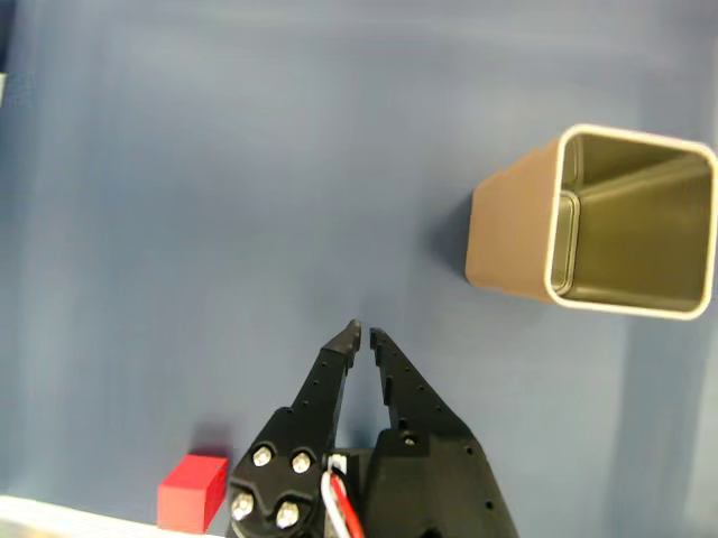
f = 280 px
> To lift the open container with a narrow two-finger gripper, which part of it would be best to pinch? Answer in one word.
Rim
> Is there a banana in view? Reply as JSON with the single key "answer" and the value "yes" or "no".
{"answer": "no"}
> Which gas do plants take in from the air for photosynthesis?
Plants take in carbon dioxide for photosynthesis.
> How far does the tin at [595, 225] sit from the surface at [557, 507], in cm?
20.1
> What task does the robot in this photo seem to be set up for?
Putting a block in a container
